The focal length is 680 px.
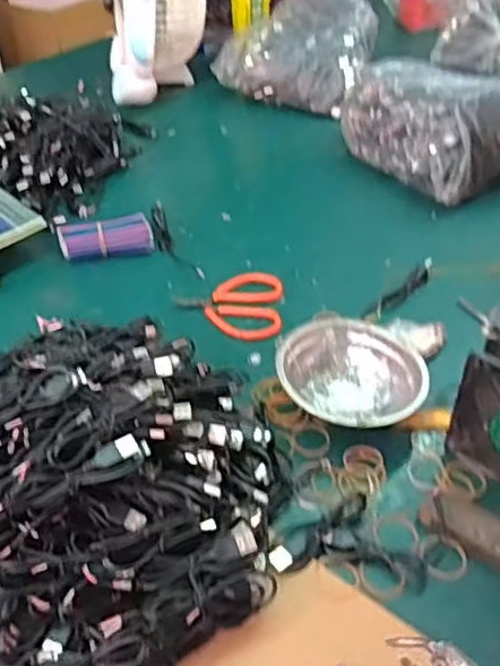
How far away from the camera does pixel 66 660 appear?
0.432m

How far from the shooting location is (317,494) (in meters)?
0.559

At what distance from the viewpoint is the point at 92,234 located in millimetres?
774

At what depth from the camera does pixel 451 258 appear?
780 millimetres

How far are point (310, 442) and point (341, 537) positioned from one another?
9.8cm

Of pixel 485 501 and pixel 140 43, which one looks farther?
pixel 140 43

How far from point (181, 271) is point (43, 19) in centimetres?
197.4

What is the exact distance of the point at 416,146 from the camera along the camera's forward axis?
2.823 feet

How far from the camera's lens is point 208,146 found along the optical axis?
3.287 feet

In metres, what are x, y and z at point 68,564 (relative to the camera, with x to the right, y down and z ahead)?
(-0.120, 0.152, 0.450)

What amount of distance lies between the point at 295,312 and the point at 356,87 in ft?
1.224

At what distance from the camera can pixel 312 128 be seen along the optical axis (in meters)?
1.029

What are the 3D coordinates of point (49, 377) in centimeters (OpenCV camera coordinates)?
(-14.4, 3.1, 48.3)

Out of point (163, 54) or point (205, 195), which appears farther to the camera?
point (163, 54)

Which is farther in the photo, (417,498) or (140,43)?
(140,43)

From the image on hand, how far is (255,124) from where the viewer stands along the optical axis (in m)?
1.046

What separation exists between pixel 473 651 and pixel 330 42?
2.791 feet

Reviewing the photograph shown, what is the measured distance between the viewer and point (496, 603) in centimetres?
49.7

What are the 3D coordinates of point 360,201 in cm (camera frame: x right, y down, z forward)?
(14.0, -16.8, 87.7)

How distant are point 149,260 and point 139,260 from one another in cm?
1.3

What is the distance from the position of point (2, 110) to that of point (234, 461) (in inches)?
27.23

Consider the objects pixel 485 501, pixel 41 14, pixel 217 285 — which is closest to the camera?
pixel 485 501

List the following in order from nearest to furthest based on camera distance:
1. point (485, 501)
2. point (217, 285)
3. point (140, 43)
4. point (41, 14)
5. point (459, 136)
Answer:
1. point (485, 501)
2. point (217, 285)
3. point (459, 136)
4. point (140, 43)
5. point (41, 14)
